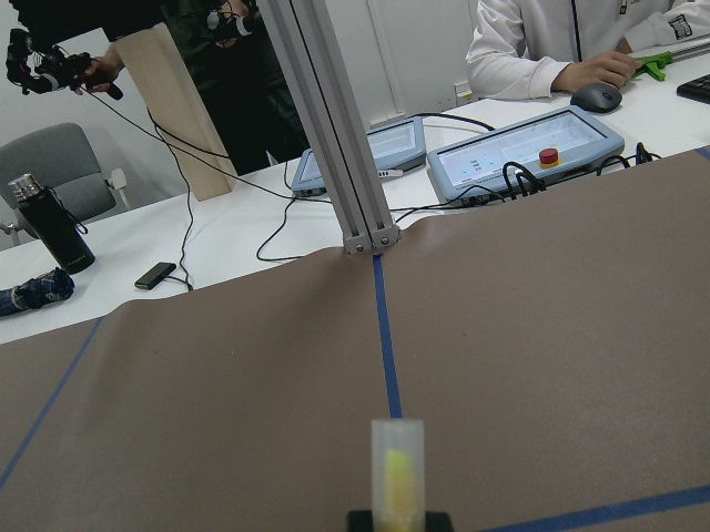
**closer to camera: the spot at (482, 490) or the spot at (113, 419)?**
spot at (482, 490)

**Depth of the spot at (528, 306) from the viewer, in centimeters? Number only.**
47.9

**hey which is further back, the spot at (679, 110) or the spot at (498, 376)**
spot at (679, 110)

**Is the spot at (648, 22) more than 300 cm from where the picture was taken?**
no

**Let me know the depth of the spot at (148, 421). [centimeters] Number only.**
51.0

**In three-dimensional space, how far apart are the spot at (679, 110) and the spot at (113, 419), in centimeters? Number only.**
101.6

